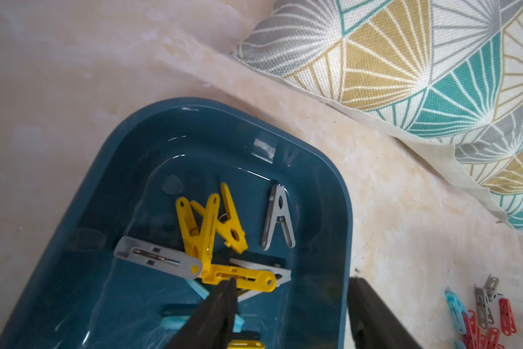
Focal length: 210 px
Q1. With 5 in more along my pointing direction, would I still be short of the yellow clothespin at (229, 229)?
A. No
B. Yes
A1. A.

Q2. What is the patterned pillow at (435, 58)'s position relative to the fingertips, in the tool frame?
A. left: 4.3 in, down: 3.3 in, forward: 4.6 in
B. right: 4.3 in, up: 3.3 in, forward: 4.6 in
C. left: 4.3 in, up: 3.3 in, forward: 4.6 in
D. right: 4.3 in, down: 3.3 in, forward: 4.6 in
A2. B.

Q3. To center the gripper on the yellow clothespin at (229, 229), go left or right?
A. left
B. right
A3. A.

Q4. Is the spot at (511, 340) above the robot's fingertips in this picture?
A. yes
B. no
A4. B.

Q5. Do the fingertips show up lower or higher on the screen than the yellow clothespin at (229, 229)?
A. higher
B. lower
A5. B.

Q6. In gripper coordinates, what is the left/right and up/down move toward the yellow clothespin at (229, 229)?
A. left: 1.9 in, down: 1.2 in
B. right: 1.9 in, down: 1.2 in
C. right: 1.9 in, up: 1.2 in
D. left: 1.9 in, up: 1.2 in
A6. A.

